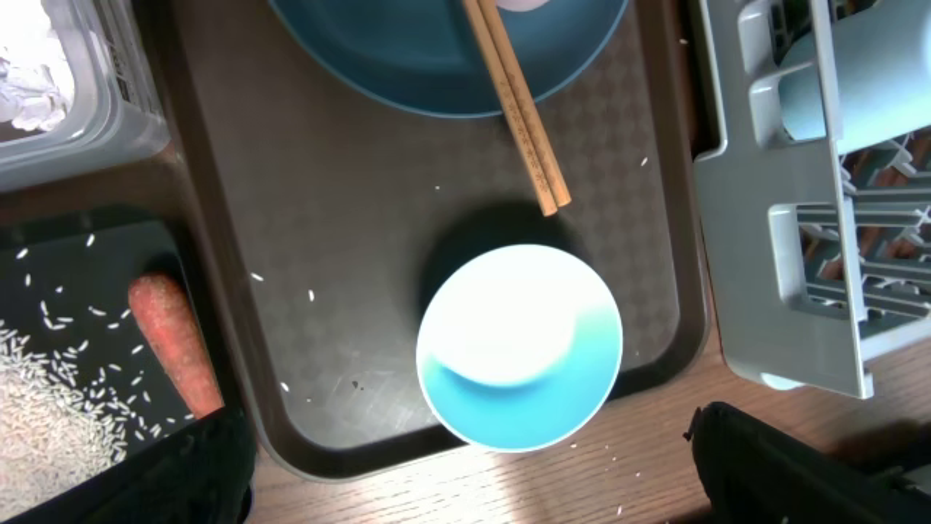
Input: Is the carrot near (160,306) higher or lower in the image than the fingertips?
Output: higher
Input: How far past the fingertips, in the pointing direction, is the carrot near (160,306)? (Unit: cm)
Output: 14.1
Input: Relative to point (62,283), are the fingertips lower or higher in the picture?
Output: lower
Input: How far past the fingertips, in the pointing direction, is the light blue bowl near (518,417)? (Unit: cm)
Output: 15.1
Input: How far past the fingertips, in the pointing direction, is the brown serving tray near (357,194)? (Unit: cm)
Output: 20.1
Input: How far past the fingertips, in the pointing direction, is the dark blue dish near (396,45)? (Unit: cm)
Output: 23.2
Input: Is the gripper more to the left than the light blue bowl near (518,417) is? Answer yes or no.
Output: yes
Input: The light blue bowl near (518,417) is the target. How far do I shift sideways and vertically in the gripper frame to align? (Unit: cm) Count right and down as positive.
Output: (3.1, 14.3)
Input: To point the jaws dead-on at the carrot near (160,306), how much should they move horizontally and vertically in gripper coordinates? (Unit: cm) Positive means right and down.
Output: (-16.2, 5.7)
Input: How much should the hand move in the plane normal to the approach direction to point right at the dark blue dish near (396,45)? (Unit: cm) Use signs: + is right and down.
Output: (-4.2, -6.5)
